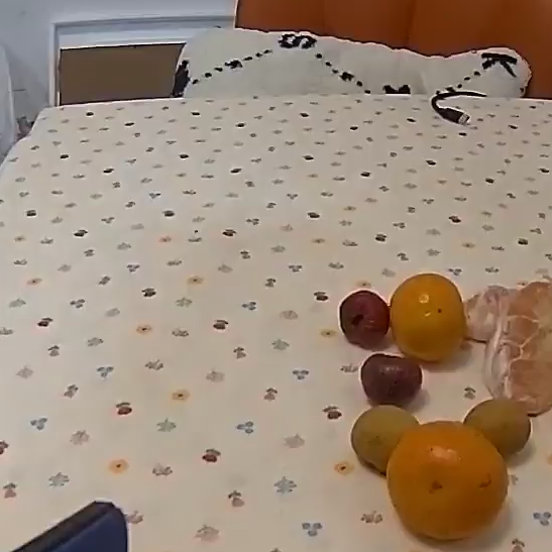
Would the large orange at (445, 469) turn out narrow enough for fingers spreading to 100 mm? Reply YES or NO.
YES
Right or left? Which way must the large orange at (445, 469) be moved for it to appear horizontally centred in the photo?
left
